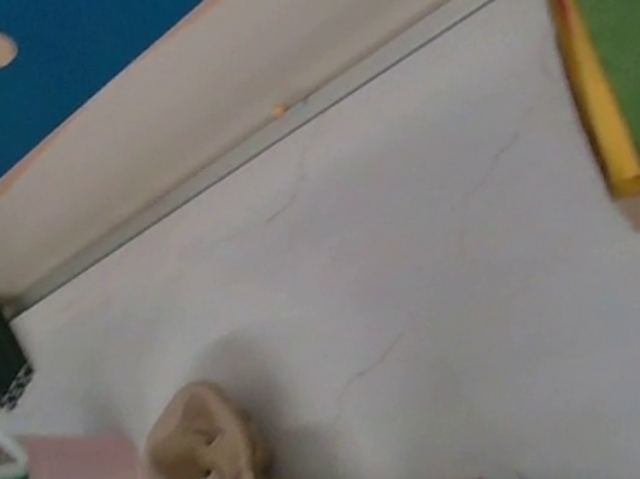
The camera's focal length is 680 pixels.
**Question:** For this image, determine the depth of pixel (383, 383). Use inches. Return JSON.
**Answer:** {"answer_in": 19}

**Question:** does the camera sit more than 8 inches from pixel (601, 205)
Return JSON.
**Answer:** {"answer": true}

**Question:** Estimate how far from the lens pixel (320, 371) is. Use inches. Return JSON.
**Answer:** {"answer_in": 21}

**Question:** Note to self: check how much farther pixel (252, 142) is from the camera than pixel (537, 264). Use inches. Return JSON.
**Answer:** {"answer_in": 8}

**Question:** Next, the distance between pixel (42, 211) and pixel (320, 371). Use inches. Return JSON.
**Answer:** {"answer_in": 15}

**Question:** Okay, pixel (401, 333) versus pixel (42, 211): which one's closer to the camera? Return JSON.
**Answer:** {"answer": "pixel (401, 333)"}

